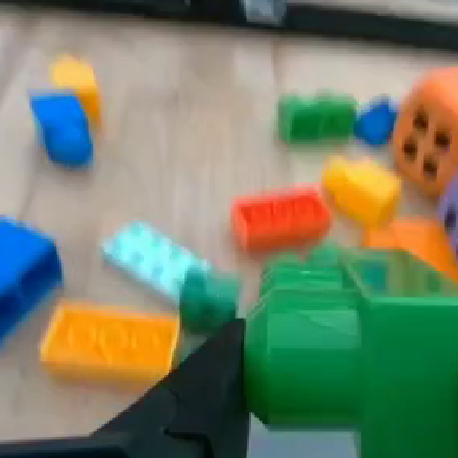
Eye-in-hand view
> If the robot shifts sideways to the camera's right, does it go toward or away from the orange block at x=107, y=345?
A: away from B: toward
A
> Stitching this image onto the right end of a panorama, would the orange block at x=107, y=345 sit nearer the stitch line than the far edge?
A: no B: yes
B
